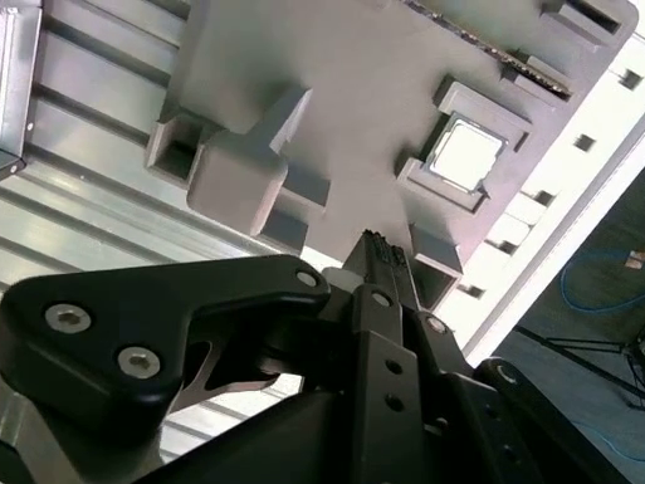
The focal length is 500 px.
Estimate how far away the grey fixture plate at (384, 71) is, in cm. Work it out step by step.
Physical span ≈ 23.3 cm
Edge pixels: (154, 131), (561, 131)
Span in pixels = 561 - 154 = 407 px
Distance = focal length × physical span / span in pixels = 500 × 23.3 / 407 = 28.6 cm
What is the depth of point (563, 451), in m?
0.099
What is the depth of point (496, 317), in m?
0.372
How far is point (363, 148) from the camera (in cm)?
30.3
